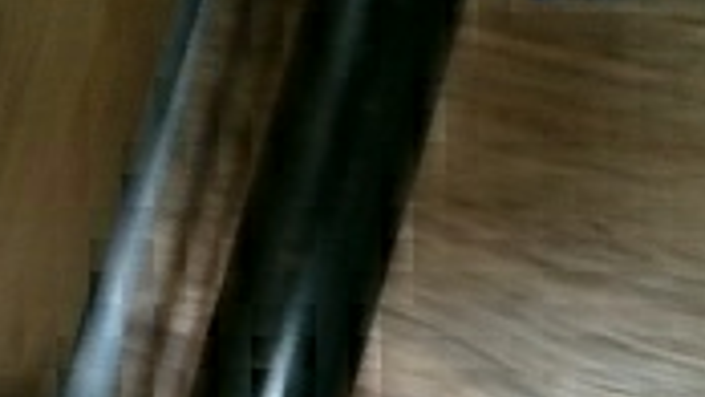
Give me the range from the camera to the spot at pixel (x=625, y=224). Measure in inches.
8.8 inches.
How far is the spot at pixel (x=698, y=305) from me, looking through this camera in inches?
8.7 inches.
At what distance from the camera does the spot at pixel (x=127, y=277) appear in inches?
9.5 inches.
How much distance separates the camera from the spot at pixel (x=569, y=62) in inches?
9.1 inches.
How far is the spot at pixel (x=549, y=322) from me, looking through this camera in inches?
8.8 inches.
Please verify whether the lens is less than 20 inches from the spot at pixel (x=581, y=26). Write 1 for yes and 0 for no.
1
